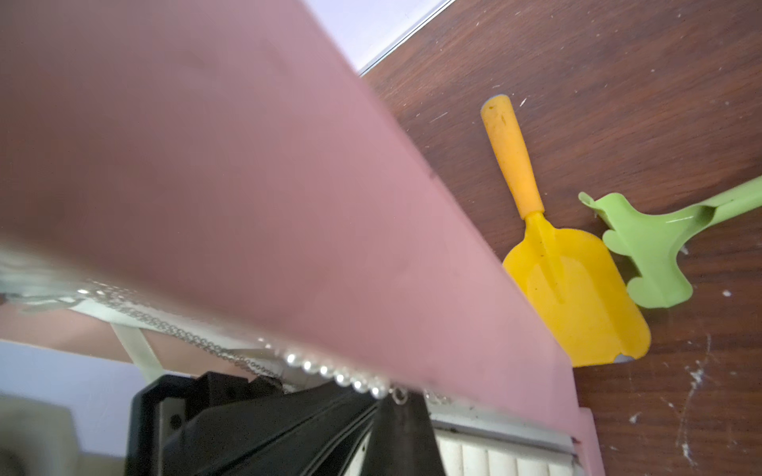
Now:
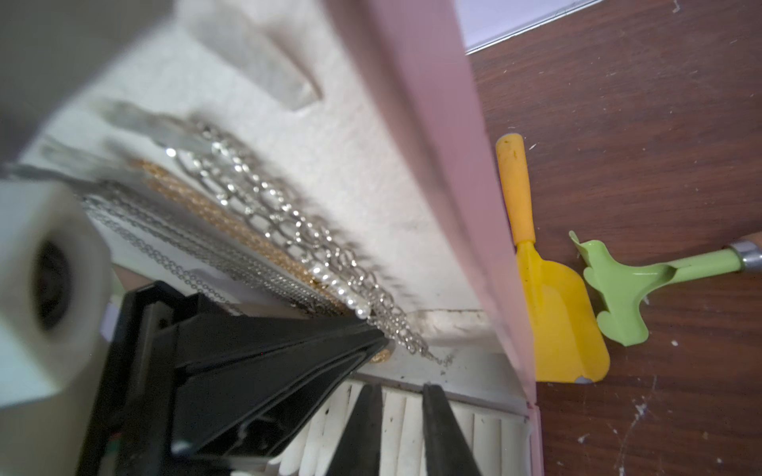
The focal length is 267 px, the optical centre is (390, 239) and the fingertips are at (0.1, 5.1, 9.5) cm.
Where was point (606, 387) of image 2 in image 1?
[652, 357]
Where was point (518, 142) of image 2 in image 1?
[504, 105]
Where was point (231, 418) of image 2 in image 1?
out of view
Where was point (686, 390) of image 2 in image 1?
[750, 345]
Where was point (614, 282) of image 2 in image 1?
[642, 238]
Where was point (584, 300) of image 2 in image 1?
[610, 267]
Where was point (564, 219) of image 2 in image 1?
[572, 177]
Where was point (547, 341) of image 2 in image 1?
[576, 320]
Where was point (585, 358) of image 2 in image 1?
[622, 334]
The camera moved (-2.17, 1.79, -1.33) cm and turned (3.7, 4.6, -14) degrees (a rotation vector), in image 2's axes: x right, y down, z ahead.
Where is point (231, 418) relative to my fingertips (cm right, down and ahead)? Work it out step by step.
Match in image 1: out of view, so can't triangulate
Estimated depth: about 9.8 cm
Right of the camera: about -5.9 cm
Down from the camera: about 6.2 cm
From the fingertips = (right, down, depth) - fingertips = (-5.9, 6.2, 9.8) - (0.1, 5.1, 9.5) = (-6.0, 1.1, 0.3) cm
Between the fingers? no
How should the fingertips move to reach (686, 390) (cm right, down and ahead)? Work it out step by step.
Match in image 1: (750, 345)
Lens distortion: small, but non-square pixels can throw off triangulation
Estimated depth: about 16.0 cm
Right of the camera: about 17.8 cm
Down from the camera: about 8.5 cm
From the fingertips = (right, down, depth) - fingertips = (17.8, 8.5, 16.0) - (0.1, 5.1, 9.5) = (17.7, 3.4, 6.5) cm
Between the fingers? no
